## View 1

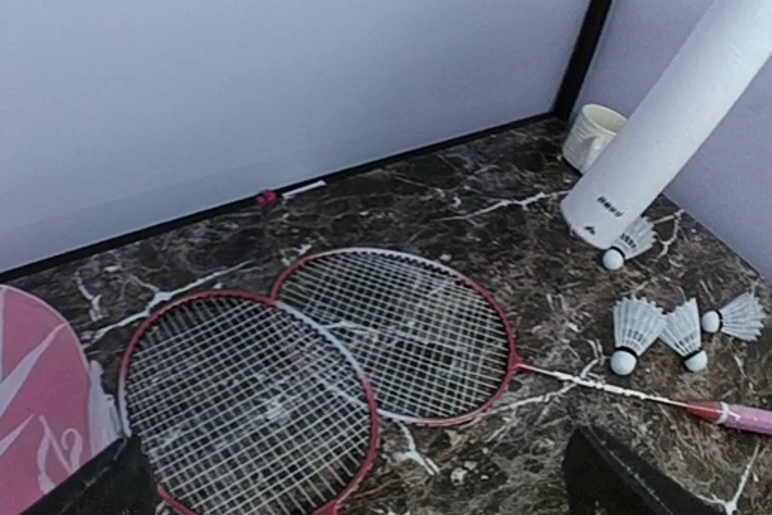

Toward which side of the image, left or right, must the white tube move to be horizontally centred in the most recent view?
Left
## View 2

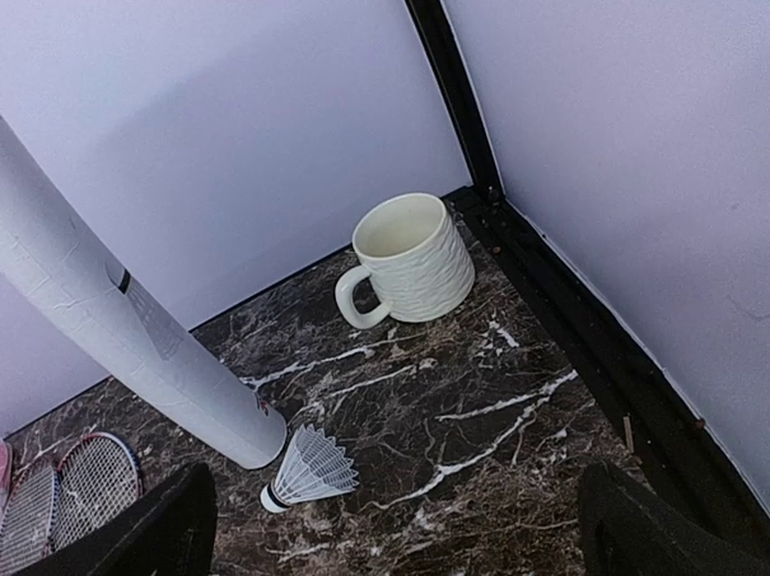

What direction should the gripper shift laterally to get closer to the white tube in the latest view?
Left
